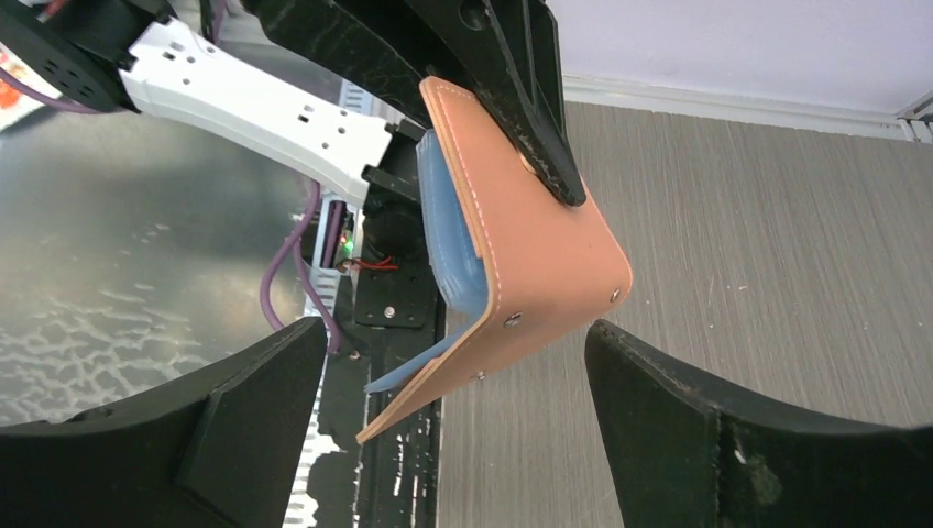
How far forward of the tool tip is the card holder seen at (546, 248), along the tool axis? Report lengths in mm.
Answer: I'd say 24 mm.
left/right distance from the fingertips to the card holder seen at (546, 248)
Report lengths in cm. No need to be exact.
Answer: Estimate: 3 cm to the right.
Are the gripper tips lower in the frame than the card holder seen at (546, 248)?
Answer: Yes.
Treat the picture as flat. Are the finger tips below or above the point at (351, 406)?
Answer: In the picture, the finger tips are above the point at (351, 406).
